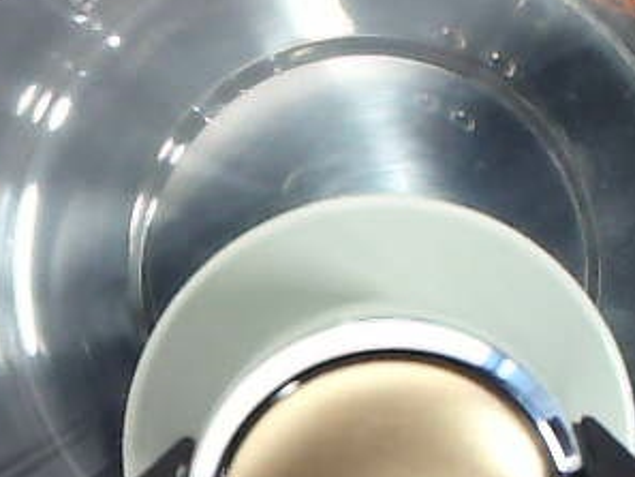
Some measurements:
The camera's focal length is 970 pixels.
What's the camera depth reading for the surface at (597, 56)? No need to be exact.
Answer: About 10 inches
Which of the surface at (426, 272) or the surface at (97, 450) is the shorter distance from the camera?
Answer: The surface at (426, 272)
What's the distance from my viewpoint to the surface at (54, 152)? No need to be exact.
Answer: About 10 inches
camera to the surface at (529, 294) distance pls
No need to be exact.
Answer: About 5 inches
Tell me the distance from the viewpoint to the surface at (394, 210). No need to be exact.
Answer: About 5 inches
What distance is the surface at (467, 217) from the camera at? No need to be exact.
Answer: About 5 inches
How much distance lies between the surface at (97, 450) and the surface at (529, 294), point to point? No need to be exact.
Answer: About 6 inches
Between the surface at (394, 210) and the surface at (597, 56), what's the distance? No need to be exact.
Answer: About 6 inches
